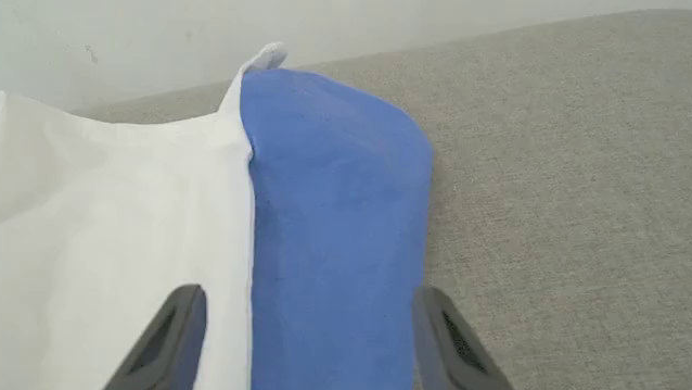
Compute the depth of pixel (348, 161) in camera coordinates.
9.8 inches or so.
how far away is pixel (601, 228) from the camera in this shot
9.4 inches.
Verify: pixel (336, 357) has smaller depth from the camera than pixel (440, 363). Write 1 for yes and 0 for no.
0
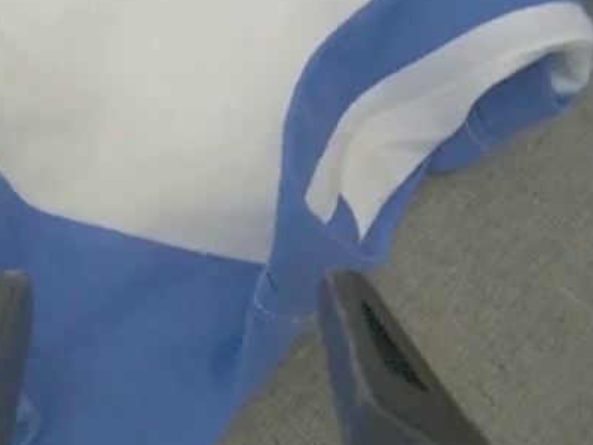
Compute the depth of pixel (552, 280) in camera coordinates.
8.2 inches or so.
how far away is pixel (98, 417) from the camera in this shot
6.6 inches.
